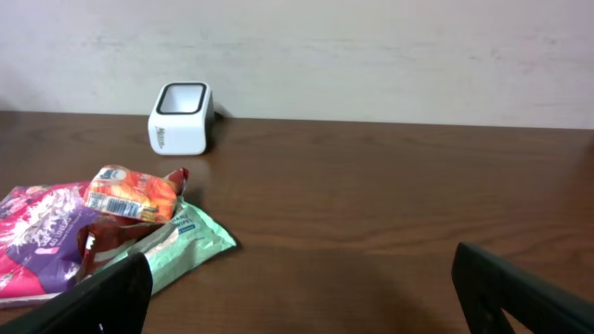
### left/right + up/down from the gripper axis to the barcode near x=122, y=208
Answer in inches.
Aligning the claw with the barcode near x=122, y=208 in the tool frame takes 5.9 in left and 2.7 in down.

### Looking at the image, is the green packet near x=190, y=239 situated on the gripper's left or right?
To line up with the green packet near x=190, y=239, the gripper must shift left.

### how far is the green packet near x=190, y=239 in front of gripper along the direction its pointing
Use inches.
The forward offset of the green packet near x=190, y=239 from the gripper's fingertips along the gripper's axis is 5.9 in.

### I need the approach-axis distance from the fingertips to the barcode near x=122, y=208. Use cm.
For the fingertips to be even with the barcode near x=122, y=208, the arm must advance 14.7 cm.

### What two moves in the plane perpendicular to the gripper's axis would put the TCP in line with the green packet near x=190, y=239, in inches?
To line the gripper up with the green packet near x=190, y=239 in its own frame, it should move 3.8 in left and 4.1 in down.

